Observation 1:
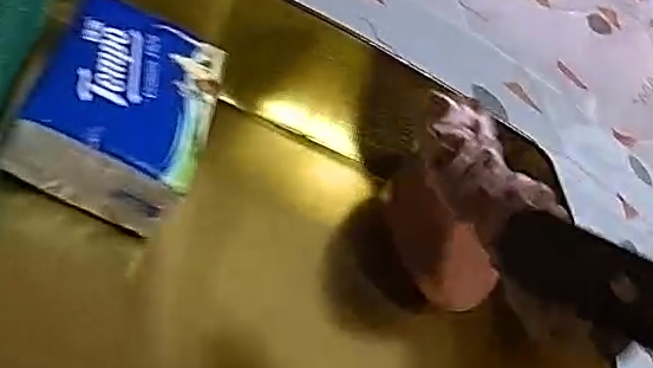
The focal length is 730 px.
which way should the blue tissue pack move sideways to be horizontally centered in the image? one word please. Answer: right
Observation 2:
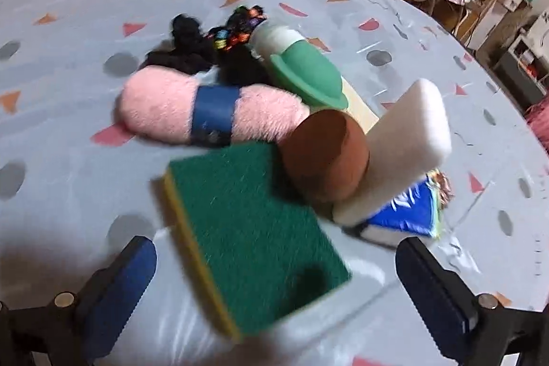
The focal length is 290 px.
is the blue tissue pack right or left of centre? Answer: right
